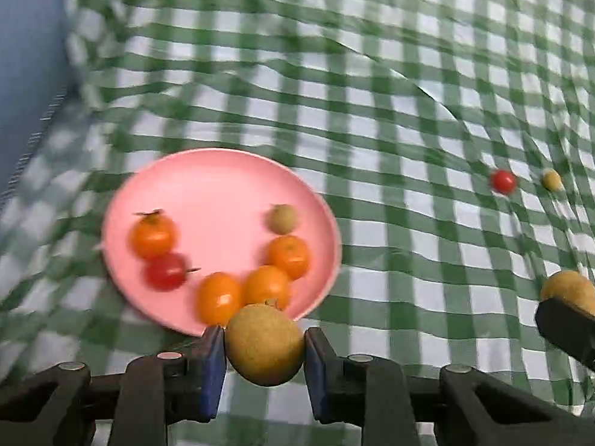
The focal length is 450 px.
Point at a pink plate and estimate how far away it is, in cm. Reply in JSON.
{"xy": [219, 188], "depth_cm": 42.3}
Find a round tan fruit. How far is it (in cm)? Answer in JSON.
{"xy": [265, 345], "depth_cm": 13.3}
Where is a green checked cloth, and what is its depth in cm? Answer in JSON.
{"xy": [399, 67], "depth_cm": 59.0}
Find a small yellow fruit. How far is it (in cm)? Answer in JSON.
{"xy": [550, 179], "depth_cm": 52.0}
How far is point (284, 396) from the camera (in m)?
0.32
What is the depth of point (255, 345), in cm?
13.3
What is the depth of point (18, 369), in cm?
27.8
